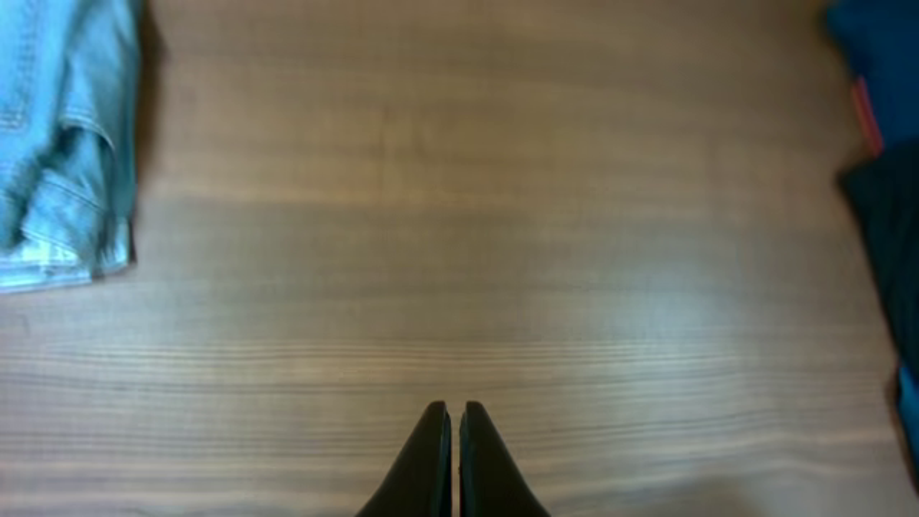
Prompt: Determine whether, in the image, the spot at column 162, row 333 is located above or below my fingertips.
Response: The spot at column 162, row 333 appears above the fingertips in the image.

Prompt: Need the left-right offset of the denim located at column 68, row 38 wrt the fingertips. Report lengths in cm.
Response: For the fingers to line up with the denim located at column 68, row 38, the hand should shift 29.1 centimeters to the left.

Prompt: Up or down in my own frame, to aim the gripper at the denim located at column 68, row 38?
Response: In the gripper's frame, the vertical direction toward the denim located at column 68, row 38 is up.

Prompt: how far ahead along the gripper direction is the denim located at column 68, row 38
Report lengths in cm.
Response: In the gripper's forward direction, the gap from the tips to the denim located at column 68, row 38 measures 30.7 centimeters.

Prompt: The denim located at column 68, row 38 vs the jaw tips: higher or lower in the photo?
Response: The denim located at column 68, row 38 is higher in the photo.

